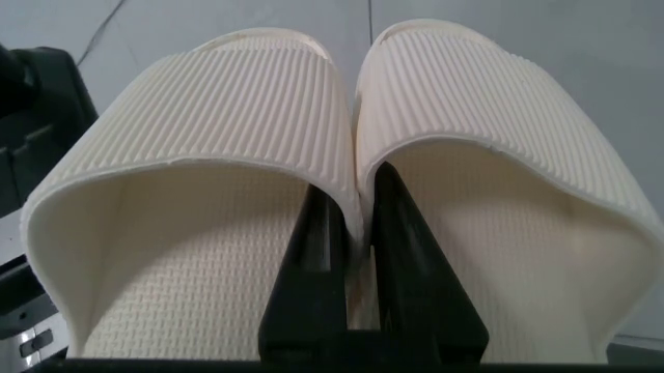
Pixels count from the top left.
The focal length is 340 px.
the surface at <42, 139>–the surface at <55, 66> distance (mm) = 101
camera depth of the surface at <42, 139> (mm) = 399
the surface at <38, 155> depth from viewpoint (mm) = 395
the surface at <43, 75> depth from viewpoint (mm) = 417
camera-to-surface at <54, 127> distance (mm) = 405
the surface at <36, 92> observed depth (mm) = 404
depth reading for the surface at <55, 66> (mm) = 429
